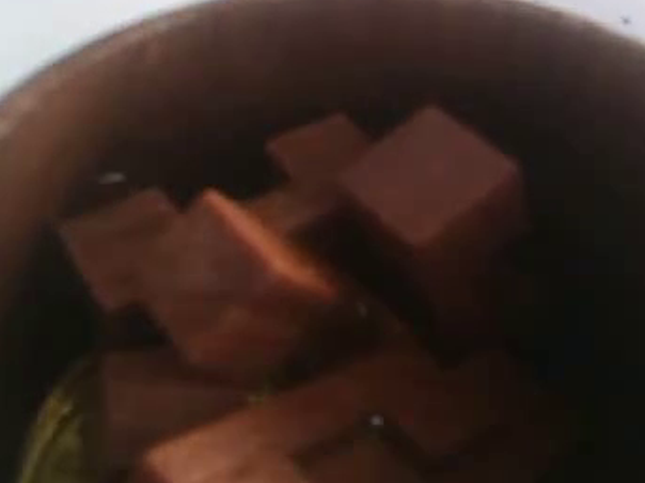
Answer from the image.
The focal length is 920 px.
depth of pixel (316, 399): 8.5 centimetres
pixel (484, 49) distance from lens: 10.1 centimetres
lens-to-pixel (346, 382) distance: 8.8 centimetres
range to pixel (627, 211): 9.9 centimetres
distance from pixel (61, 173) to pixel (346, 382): 3.5 centimetres
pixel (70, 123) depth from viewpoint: 9.2 centimetres
